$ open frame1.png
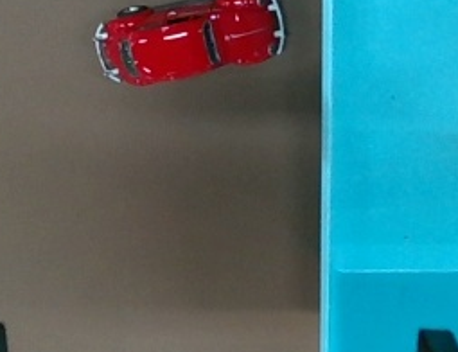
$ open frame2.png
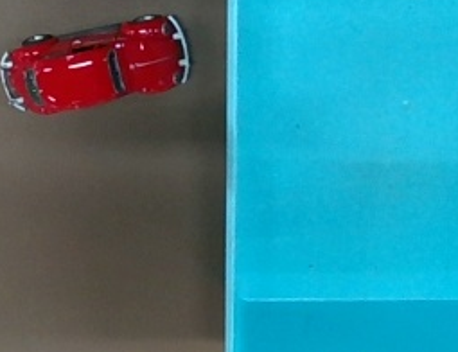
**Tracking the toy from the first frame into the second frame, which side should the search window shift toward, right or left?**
Left

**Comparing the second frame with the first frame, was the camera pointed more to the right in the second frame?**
Yes

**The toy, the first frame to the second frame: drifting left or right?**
Left

